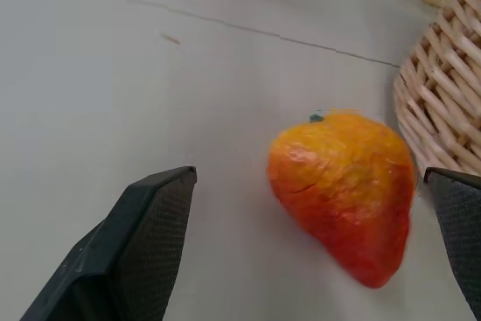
<question>How wide must the gripper open to fit around the fruit seen at (341,170), in mm?</question>
<answer>64</answer>
<question>Hey, which is nearer the camera, the basket seen at (477,87) or the fruit seen at (341,170)?</question>
<answer>fruit</answer>
